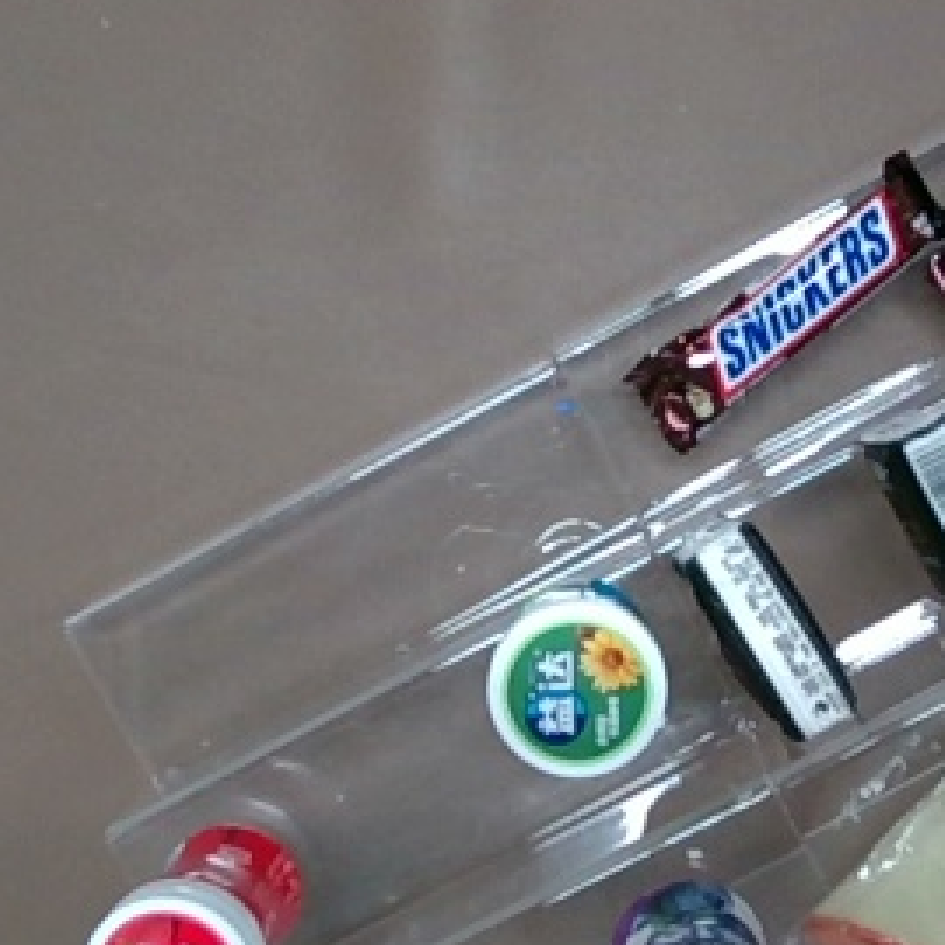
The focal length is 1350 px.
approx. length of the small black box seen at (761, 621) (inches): 2.9
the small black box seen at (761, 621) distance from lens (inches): 17.1
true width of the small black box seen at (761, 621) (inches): 1.1
